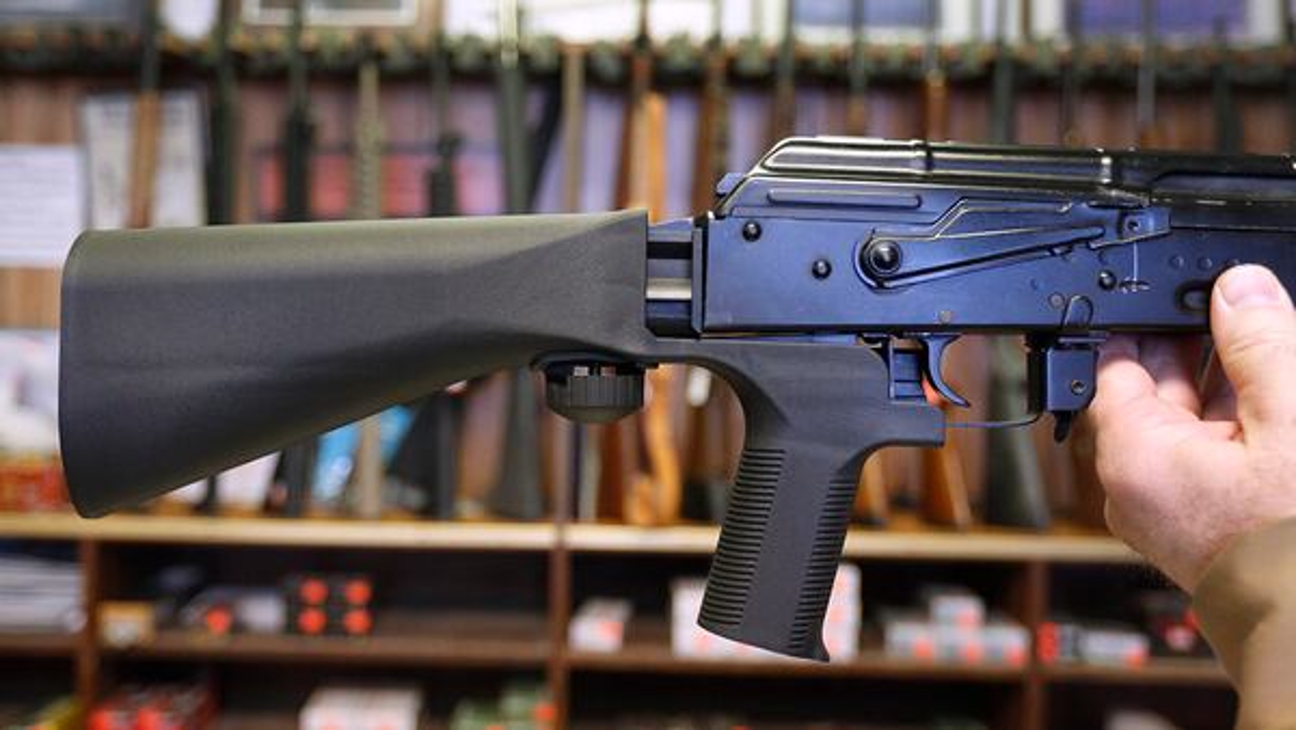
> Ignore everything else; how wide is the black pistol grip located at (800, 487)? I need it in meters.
About 0.048 m.
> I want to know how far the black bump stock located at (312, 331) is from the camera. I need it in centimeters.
About 51.3 cm.
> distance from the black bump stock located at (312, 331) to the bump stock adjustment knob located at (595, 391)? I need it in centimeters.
About 11.1 cm.
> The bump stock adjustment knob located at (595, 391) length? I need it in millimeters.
About 38 mm.
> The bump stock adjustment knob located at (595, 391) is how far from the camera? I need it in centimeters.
About 53.8 cm.
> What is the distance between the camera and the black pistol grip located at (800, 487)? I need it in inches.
About 22.1 in.
